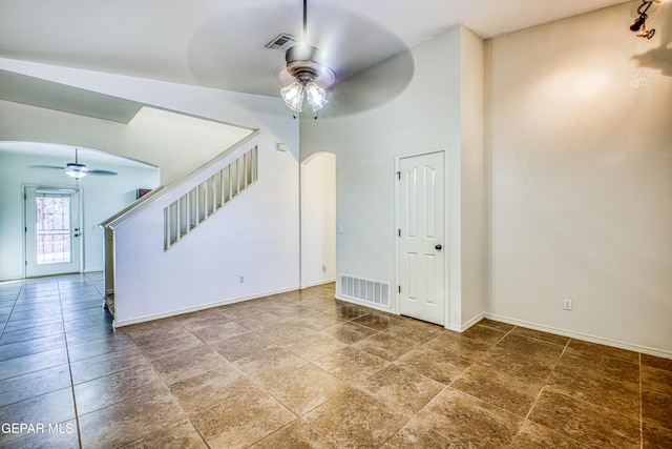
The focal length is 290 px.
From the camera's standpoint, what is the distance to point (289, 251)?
532cm

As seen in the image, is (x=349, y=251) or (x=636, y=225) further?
(x=349, y=251)

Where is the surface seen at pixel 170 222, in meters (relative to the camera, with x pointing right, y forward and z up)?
(-2.30, 4.09, 0.03)

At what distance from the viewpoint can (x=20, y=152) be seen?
6.77 m

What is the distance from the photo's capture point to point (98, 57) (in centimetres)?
329

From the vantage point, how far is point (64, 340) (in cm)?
329

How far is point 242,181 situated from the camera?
15.8 feet

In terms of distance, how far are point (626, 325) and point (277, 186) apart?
4785 millimetres

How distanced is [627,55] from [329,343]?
13.4 ft

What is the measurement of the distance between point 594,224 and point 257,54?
4174 millimetres

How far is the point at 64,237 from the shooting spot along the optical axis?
25.0ft

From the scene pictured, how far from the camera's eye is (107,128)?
485 centimetres

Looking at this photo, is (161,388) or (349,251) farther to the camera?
(349,251)

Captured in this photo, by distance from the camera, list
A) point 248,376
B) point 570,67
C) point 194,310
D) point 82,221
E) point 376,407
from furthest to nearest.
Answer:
point 82,221 > point 194,310 > point 570,67 > point 248,376 > point 376,407

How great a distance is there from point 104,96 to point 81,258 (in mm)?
6140

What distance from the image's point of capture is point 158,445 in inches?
67.6

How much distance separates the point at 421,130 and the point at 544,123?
1.32 metres

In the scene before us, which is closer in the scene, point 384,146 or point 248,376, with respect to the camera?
point 248,376

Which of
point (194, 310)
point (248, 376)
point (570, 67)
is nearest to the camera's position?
point (248, 376)

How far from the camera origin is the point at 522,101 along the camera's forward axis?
3443 millimetres

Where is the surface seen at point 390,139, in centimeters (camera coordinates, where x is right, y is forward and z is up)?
(73, 400, 115)

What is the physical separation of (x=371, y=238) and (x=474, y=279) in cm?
144

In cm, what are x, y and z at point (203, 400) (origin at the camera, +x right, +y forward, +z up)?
(-97, 216, -129)
